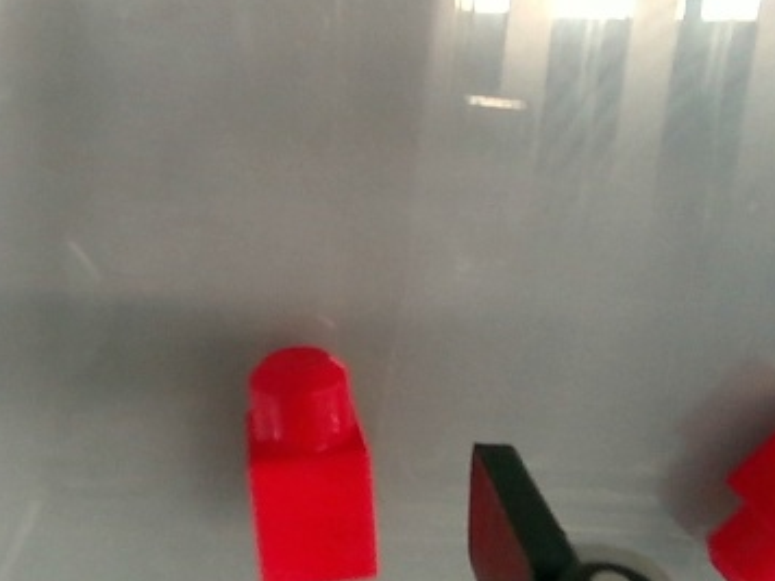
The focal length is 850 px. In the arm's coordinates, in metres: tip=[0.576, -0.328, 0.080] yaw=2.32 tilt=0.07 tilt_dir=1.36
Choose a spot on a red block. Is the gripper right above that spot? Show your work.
Red block: at (310, 471)
Spot straight below the gripper: (227, 352)
Offset right in the image ≈ 0.021 m
Offset up in the image ≈ -0.018 m
Image right, in the arm's axes = (cos(yaw), sin(yaw)) = (cos(2.32), sin(2.32)) = (-0.681, 0.732)
Image up, in the arm's axes = (-sin(yaw), cos(yaw)) = (-0.732, -0.681)
Move = offset right × image right + offset up × image up = 0.021 × (-0.681, 0.732) + (-0.018) × (-0.732, -0.681) = (-0.001, 0.028) m
Target = tip + move = (0.576, -0.328) + (-0.001, 0.028) = (0.575, -0.300) m
Length of the move = √((-0.001)² + 0.028²) = 0.028 m
Lined up (within 0.02 m)? 0.028 ≥ 0.02, so no
